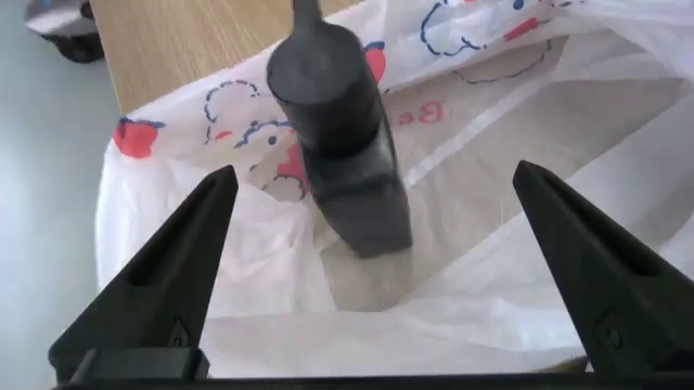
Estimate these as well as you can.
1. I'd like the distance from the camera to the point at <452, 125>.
About 22.9 centimeters
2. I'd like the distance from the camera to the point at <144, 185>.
About 16.8 centimeters
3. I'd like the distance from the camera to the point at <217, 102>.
About 19.0 centimeters
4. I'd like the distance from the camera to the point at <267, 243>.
About 19.3 centimeters
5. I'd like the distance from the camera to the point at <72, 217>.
About 114.8 centimeters
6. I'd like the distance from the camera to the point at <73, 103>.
About 136.0 centimeters
